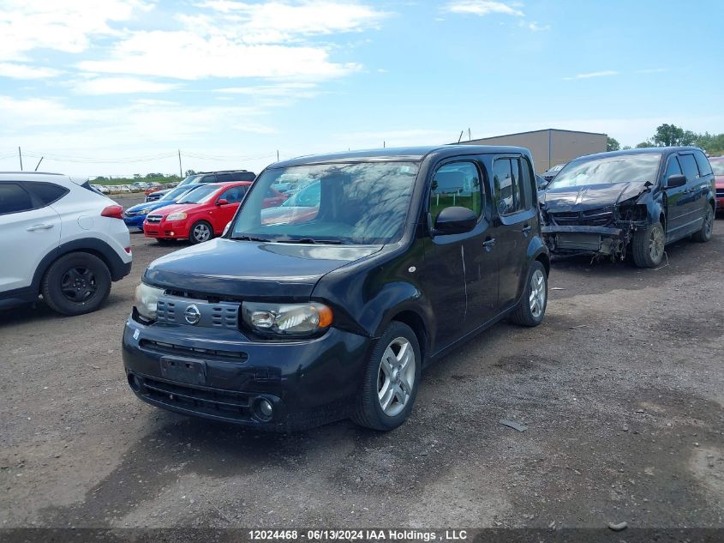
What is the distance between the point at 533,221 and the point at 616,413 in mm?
2415

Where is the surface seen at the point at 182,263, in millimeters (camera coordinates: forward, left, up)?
(3922, 1152, 49)

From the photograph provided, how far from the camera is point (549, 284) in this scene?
29.2 ft

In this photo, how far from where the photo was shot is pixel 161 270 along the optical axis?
387cm

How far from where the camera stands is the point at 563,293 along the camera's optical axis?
8.26 meters

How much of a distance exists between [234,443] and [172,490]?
23.6 inches

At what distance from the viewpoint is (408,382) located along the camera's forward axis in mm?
4070

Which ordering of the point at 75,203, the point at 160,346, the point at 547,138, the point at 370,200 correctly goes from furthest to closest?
1. the point at 547,138
2. the point at 75,203
3. the point at 370,200
4. the point at 160,346

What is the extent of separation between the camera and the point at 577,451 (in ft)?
12.1

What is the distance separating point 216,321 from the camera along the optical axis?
11.5ft

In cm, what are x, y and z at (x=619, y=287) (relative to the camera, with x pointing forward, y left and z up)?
(845, -356, -22)

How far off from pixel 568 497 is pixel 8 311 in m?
7.59

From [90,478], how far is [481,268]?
3180 millimetres

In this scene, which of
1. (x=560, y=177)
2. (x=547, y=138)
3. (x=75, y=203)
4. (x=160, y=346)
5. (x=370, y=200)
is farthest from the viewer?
(x=547, y=138)

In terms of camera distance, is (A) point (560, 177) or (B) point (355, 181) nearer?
(B) point (355, 181)

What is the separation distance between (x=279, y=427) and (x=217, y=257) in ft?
4.00

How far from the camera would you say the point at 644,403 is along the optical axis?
4398 mm

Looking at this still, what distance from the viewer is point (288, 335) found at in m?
3.43

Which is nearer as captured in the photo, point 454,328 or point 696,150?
point 454,328

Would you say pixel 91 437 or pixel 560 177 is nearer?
pixel 91 437

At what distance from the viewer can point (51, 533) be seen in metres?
3.01

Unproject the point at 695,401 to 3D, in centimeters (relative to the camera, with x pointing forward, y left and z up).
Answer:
(441, -240, -93)

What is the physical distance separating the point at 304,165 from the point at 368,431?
7.13ft
